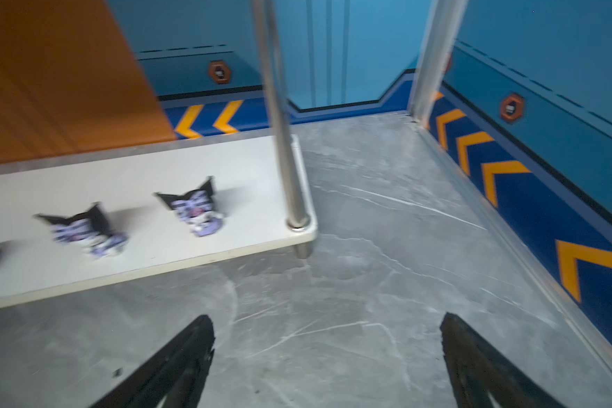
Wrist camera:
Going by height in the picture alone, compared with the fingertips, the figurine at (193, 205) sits higher.
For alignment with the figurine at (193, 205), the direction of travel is left.
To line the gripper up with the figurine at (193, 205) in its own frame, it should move 0.128 meters to the left and 0.027 meters down.
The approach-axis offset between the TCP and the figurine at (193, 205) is 0.141 meters.
